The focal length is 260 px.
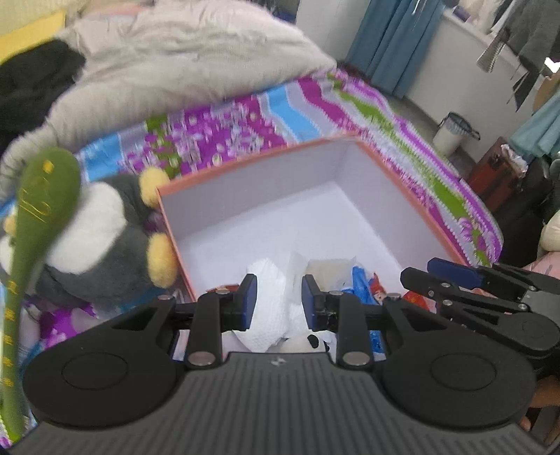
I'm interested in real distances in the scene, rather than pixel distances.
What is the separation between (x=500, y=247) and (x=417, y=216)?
0.440 meters

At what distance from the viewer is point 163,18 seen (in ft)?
2.095

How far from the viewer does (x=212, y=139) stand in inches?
18.39

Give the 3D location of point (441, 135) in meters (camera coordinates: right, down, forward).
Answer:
(1.227, -0.645, 1.637)

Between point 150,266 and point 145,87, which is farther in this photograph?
point 145,87

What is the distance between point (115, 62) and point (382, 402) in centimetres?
74.6

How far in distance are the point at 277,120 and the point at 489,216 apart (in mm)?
609

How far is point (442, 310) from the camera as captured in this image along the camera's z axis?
0.456 ft

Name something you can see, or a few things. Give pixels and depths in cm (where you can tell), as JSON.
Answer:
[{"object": "orange-rimmed box", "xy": [413, 196], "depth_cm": 33.3}, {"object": "green plush", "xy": [39, 217]}, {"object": "white cloth", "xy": [270, 315], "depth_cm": 31.3}]

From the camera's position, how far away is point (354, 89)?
704 mm

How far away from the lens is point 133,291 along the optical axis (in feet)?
0.812

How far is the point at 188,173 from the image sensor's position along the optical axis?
419 millimetres

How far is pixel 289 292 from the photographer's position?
0.352m

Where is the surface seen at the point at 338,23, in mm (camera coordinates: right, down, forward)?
(463, -1535, 1580)

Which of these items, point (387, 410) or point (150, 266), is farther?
point (150, 266)

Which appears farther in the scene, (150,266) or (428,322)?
(150,266)

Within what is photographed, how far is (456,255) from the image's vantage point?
0.293 metres

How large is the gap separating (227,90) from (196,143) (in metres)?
0.157
